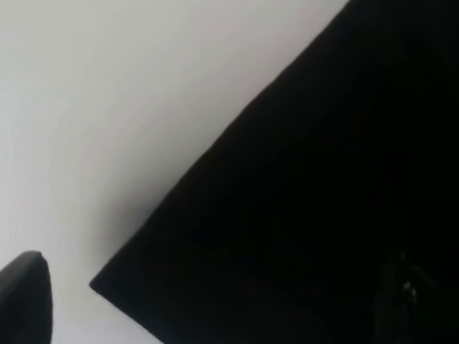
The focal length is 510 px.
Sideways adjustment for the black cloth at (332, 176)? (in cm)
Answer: 3.5 centimeters to the right
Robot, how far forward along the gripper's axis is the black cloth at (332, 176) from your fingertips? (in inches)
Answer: approximately 1.0 inches
